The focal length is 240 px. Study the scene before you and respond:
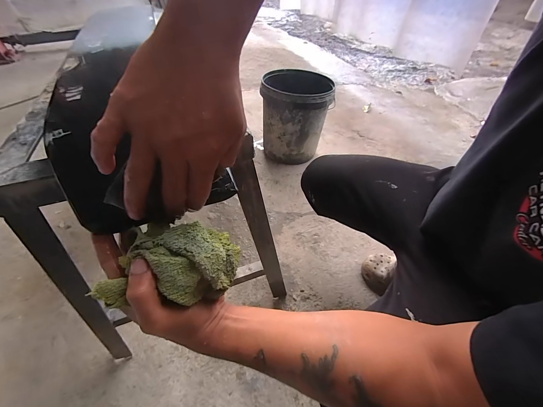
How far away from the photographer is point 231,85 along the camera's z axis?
0.182 meters

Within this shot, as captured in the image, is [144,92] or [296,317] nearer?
[144,92]

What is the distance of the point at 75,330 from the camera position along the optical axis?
24.21 inches

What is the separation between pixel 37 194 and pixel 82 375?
0.517 m

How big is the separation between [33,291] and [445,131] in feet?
6.651

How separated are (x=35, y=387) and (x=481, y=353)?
815mm

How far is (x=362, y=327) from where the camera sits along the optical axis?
0.230 metres

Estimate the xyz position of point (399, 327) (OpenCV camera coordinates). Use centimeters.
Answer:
(12.4, 11.9, 23.0)

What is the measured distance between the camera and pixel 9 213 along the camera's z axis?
0.273 metres

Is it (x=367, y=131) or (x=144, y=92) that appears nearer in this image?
(x=144, y=92)

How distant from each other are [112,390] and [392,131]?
159.8 cm

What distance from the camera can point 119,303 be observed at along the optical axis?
0.198 m

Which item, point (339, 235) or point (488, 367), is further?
point (339, 235)

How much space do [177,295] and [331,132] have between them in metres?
1.298

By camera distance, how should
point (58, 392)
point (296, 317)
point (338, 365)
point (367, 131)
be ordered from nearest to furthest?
point (338, 365)
point (296, 317)
point (58, 392)
point (367, 131)

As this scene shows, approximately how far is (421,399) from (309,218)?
2.277 ft

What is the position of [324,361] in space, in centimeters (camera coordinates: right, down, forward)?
(4.6, 13.7, 20.8)

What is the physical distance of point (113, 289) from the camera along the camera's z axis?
0.638 ft

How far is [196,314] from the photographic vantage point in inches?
8.70

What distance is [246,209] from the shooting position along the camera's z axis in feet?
1.324

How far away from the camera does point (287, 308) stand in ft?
2.089

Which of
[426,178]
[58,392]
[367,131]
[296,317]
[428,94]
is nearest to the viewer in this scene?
[296,317]

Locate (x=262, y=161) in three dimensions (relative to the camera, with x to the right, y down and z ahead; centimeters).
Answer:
(-4.2, -19.7, 110.6)
